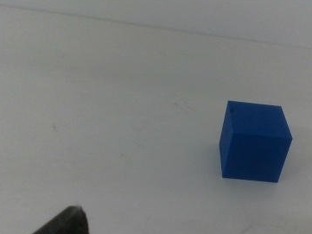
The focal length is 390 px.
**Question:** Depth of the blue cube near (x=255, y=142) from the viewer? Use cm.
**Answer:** The blue cube near (x=255, y=142) sits about 32.4 cm away.

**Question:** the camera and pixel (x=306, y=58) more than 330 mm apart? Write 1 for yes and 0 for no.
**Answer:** 1

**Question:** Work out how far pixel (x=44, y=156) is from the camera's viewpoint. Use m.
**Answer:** About 0.358 m from the camera.

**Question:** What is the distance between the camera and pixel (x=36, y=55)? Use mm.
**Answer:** The depth is 509 mm.

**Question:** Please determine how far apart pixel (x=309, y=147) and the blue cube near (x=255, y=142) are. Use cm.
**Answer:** My estimate is 11.0 cm.

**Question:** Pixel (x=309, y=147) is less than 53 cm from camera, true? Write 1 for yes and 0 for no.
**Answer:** 1

